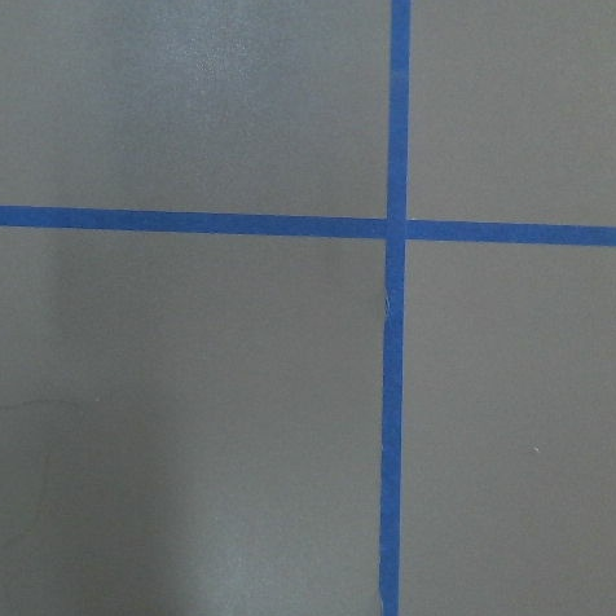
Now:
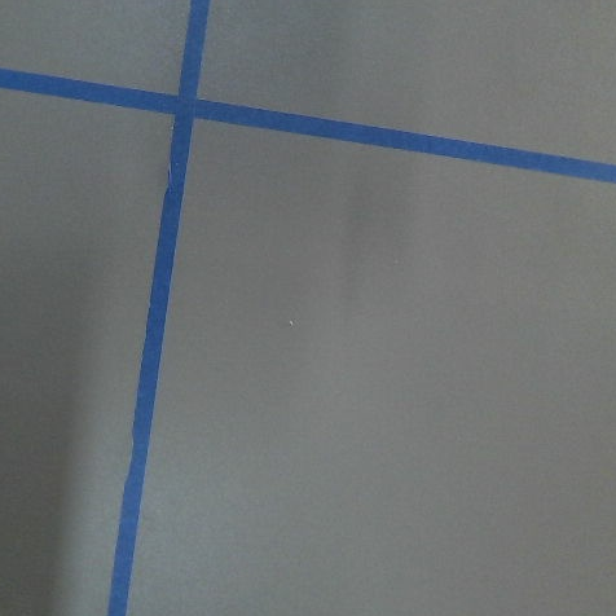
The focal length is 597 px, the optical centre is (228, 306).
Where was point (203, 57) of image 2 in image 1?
[409, 174]
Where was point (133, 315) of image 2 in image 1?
[365, 459]
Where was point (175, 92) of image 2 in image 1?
[383, 216]
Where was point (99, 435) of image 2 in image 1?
[341, 598]
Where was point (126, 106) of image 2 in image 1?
[333, 236]
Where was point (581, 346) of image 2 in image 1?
out of view
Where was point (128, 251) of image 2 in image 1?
[352, 391]
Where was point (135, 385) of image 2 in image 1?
[374, 537]
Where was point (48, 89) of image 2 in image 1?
[251, 228]
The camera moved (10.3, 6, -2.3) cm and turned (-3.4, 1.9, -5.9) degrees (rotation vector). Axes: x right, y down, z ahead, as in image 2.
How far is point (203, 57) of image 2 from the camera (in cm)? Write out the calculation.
Same point in image 1: (409, 174)
Lens distortion: small
With the camera's turn undone = (409, 174) rotated by (3.4, -1.9, 5.9) degrees = (404, 156)
Disparity in x = 404 - 203 = 201 px
Pixels from centre = 404 - 228 = 176 px
Depth = (focal length × move right - pixels from centre × move ahead) / disparity = (597 × 10.3 - 176 × (-2.3)) / 201 = (6149.1 - (-404.8)) / 201 = 6553.9 / 201 = 32.6 cm
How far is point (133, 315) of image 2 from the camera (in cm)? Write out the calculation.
Same point in image 1: (365, 459)
Lens distortion: small
With the camera's turn undone = (365, 459) rotated by (3.4, -1.9, 5.9) degrees = (328, 433)
Disparity in x = 328 - 133 = 195 px
Pixels from centre = 328 - 228 = 100 px
Depth = (focal length × move right - pixels from centre × move ahead) / disparity = (597 × 10.3 - 100 × (-2.3)) / 195 = (6149.1 - (-230)) / 195 = 6379.1 / 195 = 32.7 cm
